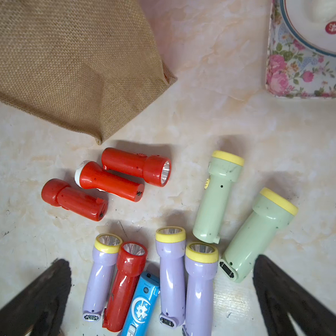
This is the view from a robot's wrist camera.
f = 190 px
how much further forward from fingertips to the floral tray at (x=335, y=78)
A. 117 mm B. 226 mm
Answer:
B.
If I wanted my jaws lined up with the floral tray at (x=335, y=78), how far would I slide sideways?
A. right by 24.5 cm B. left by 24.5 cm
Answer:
A.
